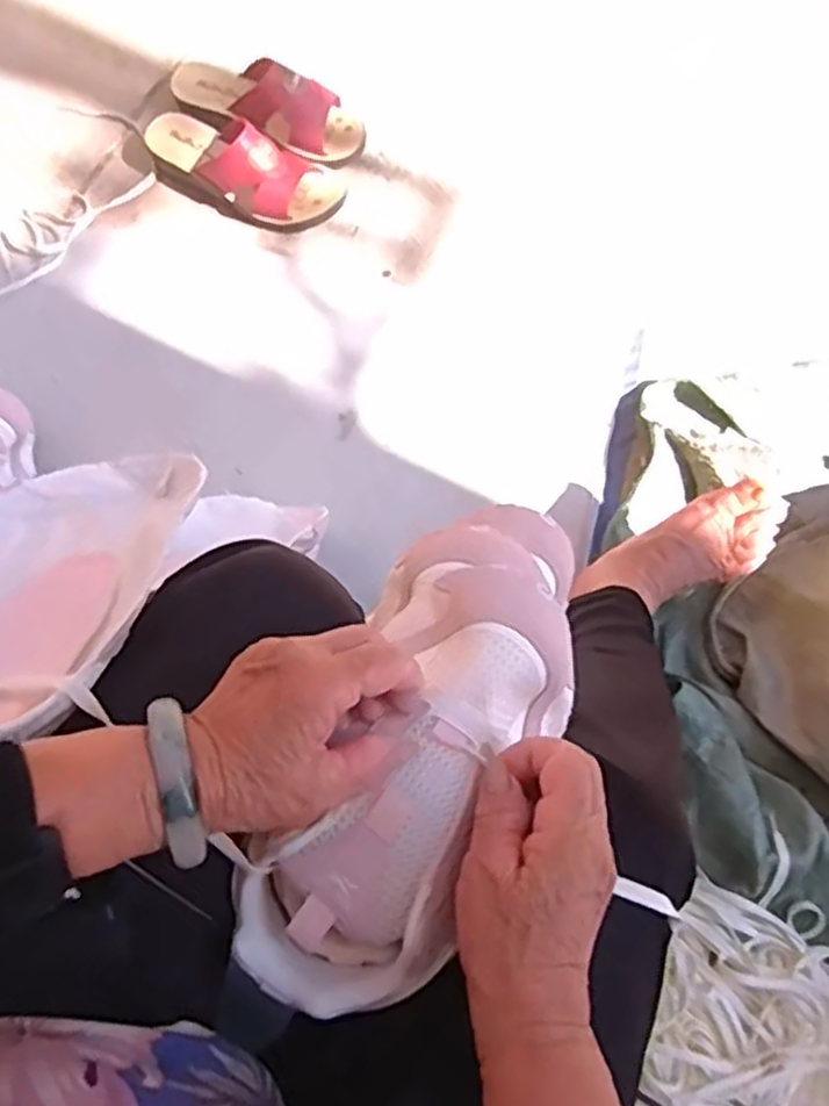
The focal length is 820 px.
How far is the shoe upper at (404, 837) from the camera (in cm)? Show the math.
Opposite edges: (543, 515), (298, 1009)
Physical span across the view ≈ 26.8 cm
Apparent span = √((543 - 298)² + (1009 - 515)²) = 551 px
Depth = focal length · physical span / apparent span = 820 · 26.8 / 551 = 39.9 cm
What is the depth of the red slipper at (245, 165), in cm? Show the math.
Opposite edges: (148, 125), (333, 215)
Physical span across the view ≈ 22.6 cm
Apparent span = √((333 - 148)² + (215 - 125)²) = 206 px
Depth = focal length · physical span / apparent span = 820 · 22.6 / 206 = 90.0 cm
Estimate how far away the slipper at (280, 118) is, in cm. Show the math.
Opposite edges: (172, 71), (365, 145)
Physical span across the view ≈ 23.2 cm
Apparent span = √((365 - 172)² + (145 - 71)²) = 207 px
Depth = focal length · physical span / apparent span = 820 · 23.2 / 207 = 91.9 cm
